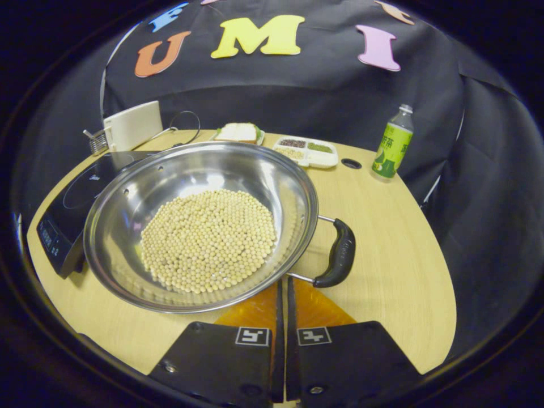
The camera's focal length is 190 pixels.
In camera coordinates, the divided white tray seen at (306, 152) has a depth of 416 millimetres.
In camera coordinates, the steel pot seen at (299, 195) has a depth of 188 millimetres.
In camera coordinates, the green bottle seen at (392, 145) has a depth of 304 millimetres.
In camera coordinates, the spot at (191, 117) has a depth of 653 millimetres.
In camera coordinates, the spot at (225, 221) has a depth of 214 millimetres.
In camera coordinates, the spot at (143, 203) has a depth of 213 millimetres.
